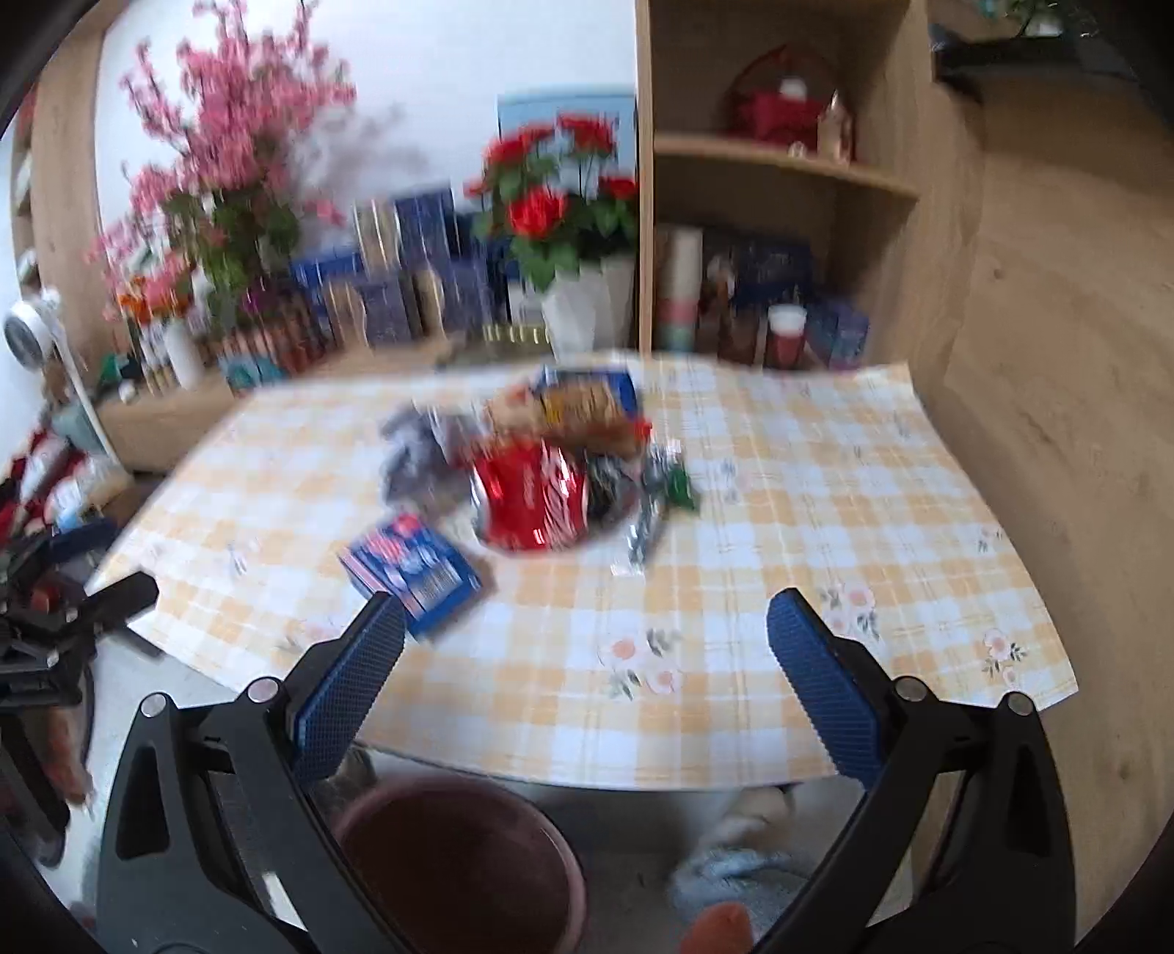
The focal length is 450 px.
Query: I'm wondering whether the crushed red cola can is less wide than 5 centimeters. (yes/no)
Result: no
Query: Camera-wise, the crushed red cola can or the white pot located at (588,310), which is closer?
Result: the crushed red cola can
Query: Measure the straight-line distance from the crushed red cola can located at (532,492) to the white pot located at (588,310). (in centimeters)
Result: 38.5 centimeters
